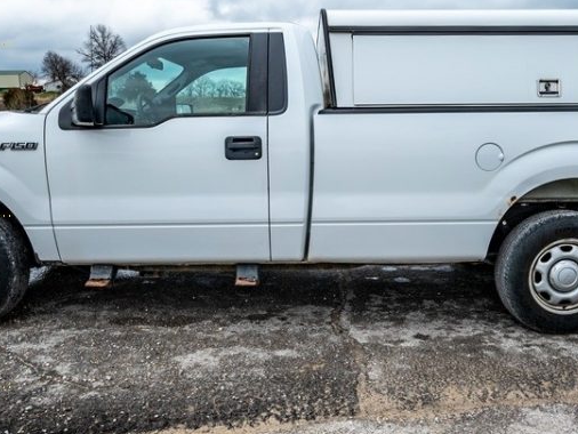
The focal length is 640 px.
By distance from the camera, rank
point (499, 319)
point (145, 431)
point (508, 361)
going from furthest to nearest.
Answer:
point (499, 319), point (508, 361), point (145, 431)

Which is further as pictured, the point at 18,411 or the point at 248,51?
the point at 248,51

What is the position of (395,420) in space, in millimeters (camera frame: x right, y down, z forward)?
(518, 986, 3052)

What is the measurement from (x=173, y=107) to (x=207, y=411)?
1.97 metres

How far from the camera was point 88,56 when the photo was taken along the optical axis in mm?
35062

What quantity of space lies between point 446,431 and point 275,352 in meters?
1.26

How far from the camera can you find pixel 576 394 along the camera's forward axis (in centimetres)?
330

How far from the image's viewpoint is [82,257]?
14.0ft

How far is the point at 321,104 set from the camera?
4.19 metres

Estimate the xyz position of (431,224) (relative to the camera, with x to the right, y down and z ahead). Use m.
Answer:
(0.93, 0.05, 4.11)

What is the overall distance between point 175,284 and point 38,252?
1.31 metres

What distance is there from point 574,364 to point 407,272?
2230 millimetres

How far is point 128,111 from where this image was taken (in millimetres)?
4195

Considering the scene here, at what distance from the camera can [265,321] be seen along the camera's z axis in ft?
14.6

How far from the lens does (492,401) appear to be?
3239 millimetres

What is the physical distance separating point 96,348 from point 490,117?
284cm

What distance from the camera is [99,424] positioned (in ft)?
10.1

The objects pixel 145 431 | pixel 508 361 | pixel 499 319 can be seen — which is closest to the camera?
pixel 145 431

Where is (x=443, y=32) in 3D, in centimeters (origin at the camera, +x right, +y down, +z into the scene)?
(97, -115, 395)

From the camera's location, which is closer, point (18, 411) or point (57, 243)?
point (18, 411)

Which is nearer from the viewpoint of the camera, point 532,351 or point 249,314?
point 532,351

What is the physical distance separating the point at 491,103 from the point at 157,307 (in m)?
2.75

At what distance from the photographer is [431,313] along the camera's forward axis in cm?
458
